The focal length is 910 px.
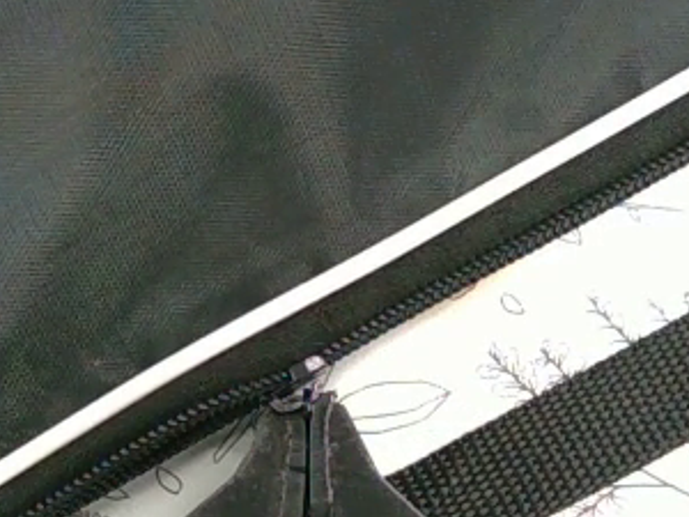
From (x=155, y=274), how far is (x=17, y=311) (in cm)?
2.4

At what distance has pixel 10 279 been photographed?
150 millimetres

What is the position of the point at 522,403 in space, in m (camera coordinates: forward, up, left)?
(0.152, -0.025, -0.030)

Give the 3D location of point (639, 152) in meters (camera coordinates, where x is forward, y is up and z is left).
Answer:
(0.152, 0.017, -0.049)

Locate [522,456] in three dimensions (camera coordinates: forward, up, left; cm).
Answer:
(15.1, -3.3, -3.0)

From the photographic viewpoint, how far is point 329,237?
149mm

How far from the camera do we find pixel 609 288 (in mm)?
154

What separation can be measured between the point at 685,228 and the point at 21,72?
0.379ft

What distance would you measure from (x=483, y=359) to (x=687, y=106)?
5.4 centimetres

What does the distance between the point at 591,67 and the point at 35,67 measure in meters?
0.093

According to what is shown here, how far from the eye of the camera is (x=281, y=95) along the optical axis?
0.152 m

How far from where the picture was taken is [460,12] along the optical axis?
15.3cm

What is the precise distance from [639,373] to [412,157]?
0.053 metres

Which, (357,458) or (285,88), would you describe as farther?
(285,88)

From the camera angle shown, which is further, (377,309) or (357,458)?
(377,309)

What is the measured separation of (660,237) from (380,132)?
0.167 ft

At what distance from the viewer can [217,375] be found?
0.147 metres

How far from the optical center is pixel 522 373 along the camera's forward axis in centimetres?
15.3

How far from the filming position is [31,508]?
0.147 m

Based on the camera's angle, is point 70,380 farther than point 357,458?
Yes

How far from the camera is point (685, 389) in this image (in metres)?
0.152
